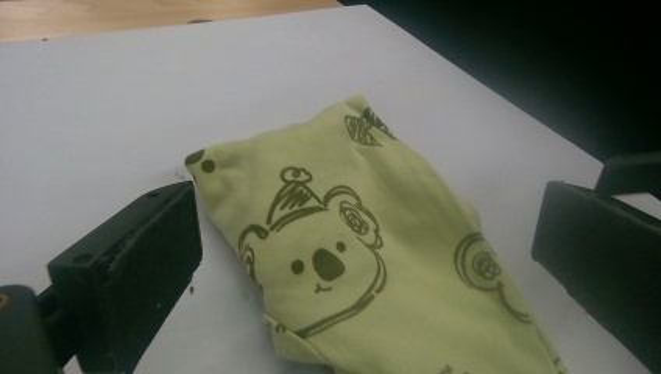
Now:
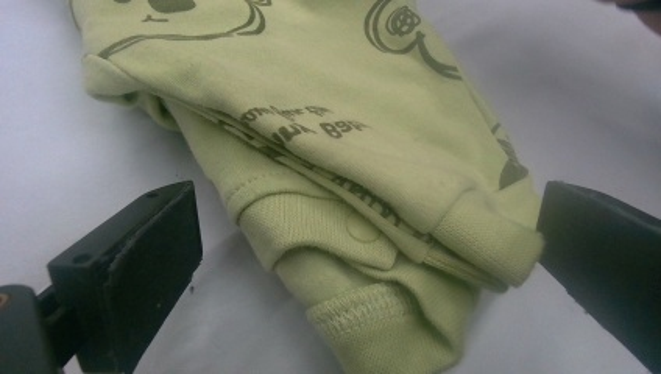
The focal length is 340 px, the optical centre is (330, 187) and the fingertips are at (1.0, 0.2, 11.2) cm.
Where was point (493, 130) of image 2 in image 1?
[555, 362]
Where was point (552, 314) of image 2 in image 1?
out of view
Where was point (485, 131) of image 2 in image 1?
[549, 364]
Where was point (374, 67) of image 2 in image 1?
[467, 307]
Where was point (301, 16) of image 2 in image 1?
[404, 251]
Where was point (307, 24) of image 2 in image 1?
[410, 259]
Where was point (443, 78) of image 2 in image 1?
[518, 322]
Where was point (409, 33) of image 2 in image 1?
[491, 280]
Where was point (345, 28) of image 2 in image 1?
[437, 260]
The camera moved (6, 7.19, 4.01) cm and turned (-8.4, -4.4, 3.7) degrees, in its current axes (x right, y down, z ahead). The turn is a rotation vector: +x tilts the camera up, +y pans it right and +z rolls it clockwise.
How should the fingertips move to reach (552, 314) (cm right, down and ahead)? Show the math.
In image 1: out of view, so can't triangulate
Depth ≈ 11.9 cm
Right of the camera = (x − centre x) × depth ÷ focal length = (552 − 330) × 11.9 ÷ 340 = 7.8 cm
Down from the camera = (y − centre y) × depth ÷ focal length = (314 − 187) × 11.9 ÷ 340 = 4.4 cm
From the fingertips = (right, down, depth) − fingertips = (7.8, 4.4, 11.9) − (1.0, 0.2, 11.2) = (6.8, 4.2, 0.7) cm
Would closing now pinch that exact spot? no
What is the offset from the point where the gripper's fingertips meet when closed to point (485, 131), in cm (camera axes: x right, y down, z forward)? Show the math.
In image 1: (549, 364)
Lens distortion: small
With the camera's turn undone = (549, 364) rotated by (8.4, 4.4, -3.7) degrees = (582, 298)
Disparity in y = 298 − 131 = 167 px
Pixels from centre = 298 − 187 = 111 px
Depth = (focal length × move down − pixels from centre × move ahead) ÷ disparity = (340 × 7.19 − 111 × 4.01) ÷ 167 = (2444.6 − 445.11) ÷ 167 = 1999.49 ÷ 167 = 12.0 cm
Right of the camera = (x − centre x) × depth ÷ focal length = (485 − 330) × 12.0 ÷ 340 = 5.5 cm
Down from the camera = (y − centre y) × depth ÷ focal length = (131 − 187) × 12.0 ÷ 340 = -2.0 cm
From the fingertips = (right, down, depth) − fingertips = (5.5, -2.0, 12.0) − (1.0, 0.2, 11.2) = (4.5, -2.2, 0.8) cm
Would closing now pinch that exact spot? no
